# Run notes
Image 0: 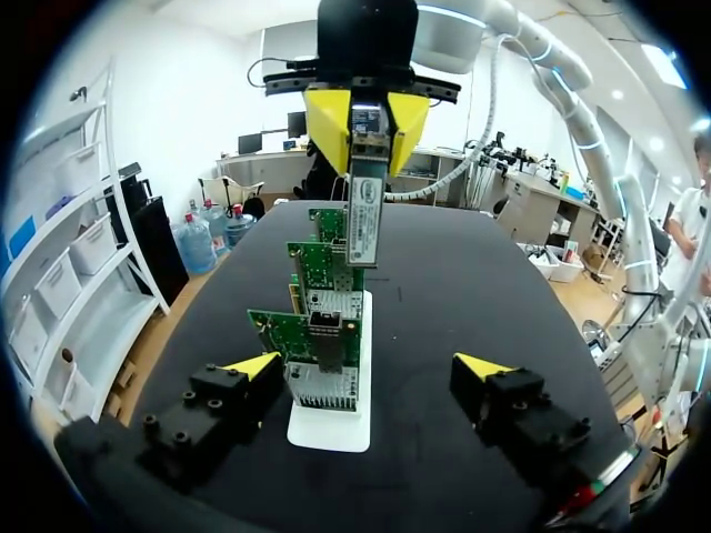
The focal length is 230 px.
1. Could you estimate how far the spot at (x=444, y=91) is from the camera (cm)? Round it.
13
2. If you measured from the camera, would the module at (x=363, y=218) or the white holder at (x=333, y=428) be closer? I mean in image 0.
module
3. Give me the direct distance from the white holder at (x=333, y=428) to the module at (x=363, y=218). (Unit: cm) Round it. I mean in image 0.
20
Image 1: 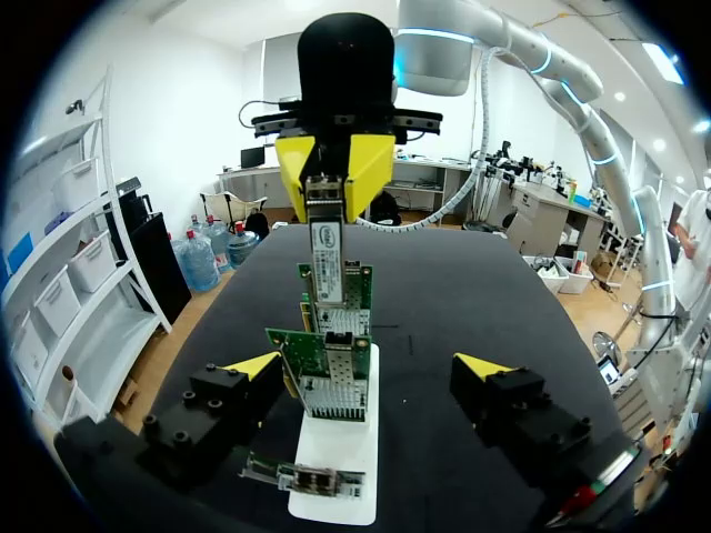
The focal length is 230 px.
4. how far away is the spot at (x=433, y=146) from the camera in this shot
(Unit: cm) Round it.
244
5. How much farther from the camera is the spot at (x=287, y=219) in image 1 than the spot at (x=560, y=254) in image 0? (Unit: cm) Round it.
104
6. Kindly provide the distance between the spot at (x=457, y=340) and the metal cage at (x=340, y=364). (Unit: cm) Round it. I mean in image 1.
24
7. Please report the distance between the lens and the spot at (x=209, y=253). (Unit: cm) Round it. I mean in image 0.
154
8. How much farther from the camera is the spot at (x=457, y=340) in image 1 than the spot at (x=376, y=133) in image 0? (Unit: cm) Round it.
24
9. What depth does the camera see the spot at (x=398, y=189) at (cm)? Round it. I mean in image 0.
275
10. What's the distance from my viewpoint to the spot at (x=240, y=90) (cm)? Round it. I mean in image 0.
206
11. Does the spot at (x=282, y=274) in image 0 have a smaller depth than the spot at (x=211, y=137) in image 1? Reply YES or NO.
YES
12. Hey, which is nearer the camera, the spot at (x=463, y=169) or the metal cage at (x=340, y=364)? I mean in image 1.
metal cage at (x=340, y=364)
